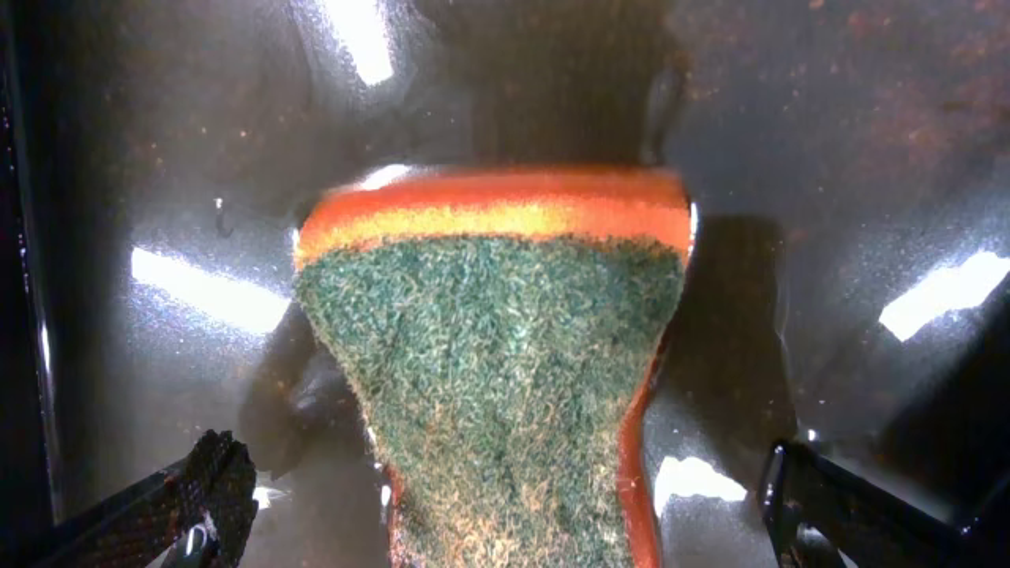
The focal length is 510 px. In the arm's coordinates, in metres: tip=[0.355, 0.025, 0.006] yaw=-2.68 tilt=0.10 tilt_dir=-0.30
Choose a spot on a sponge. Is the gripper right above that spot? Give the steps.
Sponge: at (490, 284)
Going straight down, the gripper lands at: (502, 466)
Offset right in the picture ~ -0.001 m
Offset up in the picture ~ 0.038 m
Picture right, in the arm's axes = (cos(yaw), sin(yaw)) = (cos(-2.68), sin(-2.68)) = (-0.895, -0.445)
Picture up, in the arm's axes = (-sin(yaw), cos(yaw)) = (0.445, -0.895)
Move = offset right * picture right + offset up * picture up = -0.001 * (-0.895, -0.445) + 0.038 * (0.445, -0.895) = (0.018, -0.034) m
New position = tip + move = (0.355, 0.025) + (0.018, -0.034) = (0.373, -0.009) m
Distance to move = sqrt(0.018**2 + (-0.034)**2) = 0.038 m
Lined up (within 0.02 m)? 0.038 >= 0.02, so no
